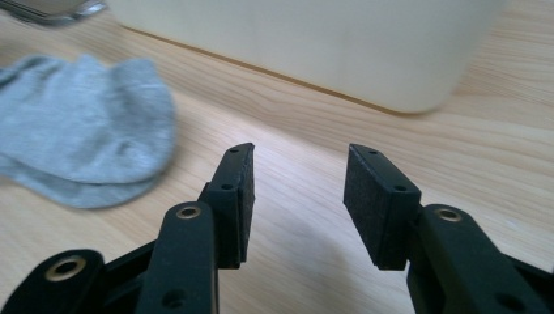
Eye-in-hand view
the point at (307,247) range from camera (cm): 12.1
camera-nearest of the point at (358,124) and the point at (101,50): point at (358,124)
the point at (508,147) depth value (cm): 14.4
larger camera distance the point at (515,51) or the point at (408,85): point at (515,51)
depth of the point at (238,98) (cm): 18.1
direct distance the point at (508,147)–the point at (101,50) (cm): 28.7
